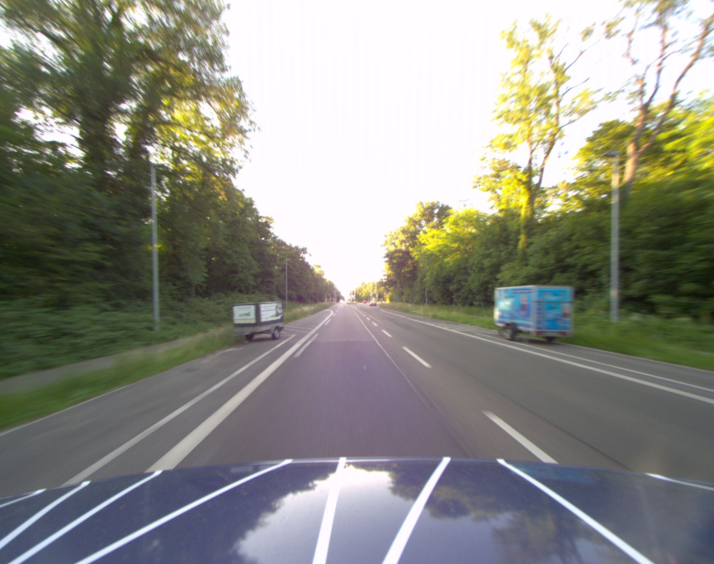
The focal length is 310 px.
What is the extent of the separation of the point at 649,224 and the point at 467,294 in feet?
59.8

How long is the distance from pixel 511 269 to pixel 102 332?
25.1 meters

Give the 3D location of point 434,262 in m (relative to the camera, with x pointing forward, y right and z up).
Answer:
(46.53, 11.35, 2.78)

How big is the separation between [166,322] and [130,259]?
150 inches

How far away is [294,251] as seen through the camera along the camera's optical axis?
6632cm

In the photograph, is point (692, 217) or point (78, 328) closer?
point (78, 328)

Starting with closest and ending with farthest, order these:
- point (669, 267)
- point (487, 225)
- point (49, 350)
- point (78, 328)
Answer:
1. point (49, 350)
2. point (78, 328)
3. point (669, 267)
4. point (487, 225)

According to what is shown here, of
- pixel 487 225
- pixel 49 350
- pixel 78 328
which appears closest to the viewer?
pixel 49 350

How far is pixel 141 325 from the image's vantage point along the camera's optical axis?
1282cm

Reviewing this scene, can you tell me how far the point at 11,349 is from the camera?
777 centimetres

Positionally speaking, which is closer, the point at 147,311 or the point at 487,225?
the point at 147,311

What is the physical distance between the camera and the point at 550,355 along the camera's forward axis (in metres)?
9.46

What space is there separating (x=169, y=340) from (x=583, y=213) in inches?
1140

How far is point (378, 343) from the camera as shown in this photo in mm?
11537

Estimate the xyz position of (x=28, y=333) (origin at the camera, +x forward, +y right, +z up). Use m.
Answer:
(8.30, -9.46, -1.47)

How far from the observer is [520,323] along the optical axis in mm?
11616

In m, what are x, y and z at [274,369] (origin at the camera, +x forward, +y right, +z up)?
(7.44, -2.08, -2.20)

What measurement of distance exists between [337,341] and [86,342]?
27.8 feet

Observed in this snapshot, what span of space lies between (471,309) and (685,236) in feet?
51.3

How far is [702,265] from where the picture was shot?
13870 mm

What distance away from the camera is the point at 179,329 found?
52.0 ft

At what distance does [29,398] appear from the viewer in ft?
15.6

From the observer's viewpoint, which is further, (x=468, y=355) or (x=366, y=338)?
(x=366, y=338)
